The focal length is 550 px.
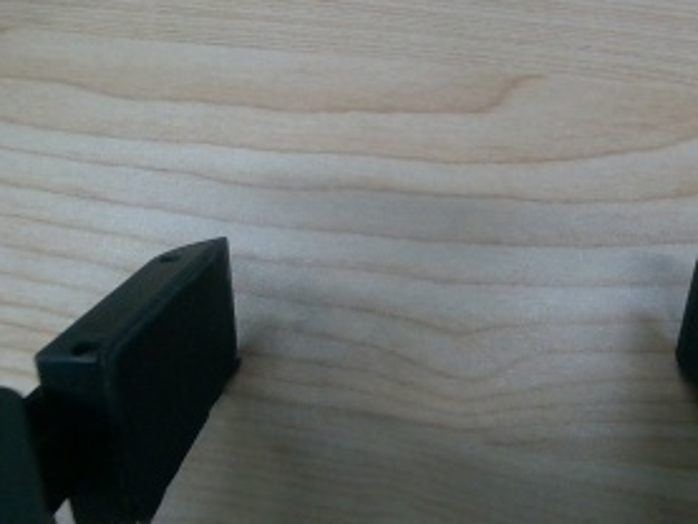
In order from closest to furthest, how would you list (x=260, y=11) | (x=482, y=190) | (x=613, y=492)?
(x=613, y=492)
(x=482, y=190)
(x=260, y=11)

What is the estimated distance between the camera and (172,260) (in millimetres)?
83

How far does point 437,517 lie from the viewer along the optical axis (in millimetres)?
88

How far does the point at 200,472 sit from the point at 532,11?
131 millimetres

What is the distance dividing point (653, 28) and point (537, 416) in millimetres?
104

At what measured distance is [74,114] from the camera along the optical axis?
134 mm

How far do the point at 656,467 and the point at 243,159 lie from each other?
0.10 m

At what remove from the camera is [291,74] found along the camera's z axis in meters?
0.13

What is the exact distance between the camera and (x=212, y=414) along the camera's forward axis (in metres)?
0.10

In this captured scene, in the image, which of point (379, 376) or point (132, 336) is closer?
point (132, 336)

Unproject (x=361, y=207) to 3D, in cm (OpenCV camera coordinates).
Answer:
(0.3, -1.1, 11.5)

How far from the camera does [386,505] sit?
9.0cm

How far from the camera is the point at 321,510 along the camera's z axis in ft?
0.30

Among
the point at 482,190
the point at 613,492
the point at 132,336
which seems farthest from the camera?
the point at 482,190

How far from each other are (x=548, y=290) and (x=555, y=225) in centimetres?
1.5

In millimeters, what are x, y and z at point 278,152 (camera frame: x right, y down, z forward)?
(-15, -24, 123)

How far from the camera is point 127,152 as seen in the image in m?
0.13

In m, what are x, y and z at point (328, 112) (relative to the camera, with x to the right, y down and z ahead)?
(-0.004, -0.035, 0.127)

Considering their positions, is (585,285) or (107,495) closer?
(107,495)

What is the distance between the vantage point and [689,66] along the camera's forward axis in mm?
124

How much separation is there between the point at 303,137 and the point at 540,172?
2.10 inches

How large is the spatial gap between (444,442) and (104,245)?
3.08 inches

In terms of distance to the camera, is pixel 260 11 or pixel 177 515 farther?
pixel 260 11
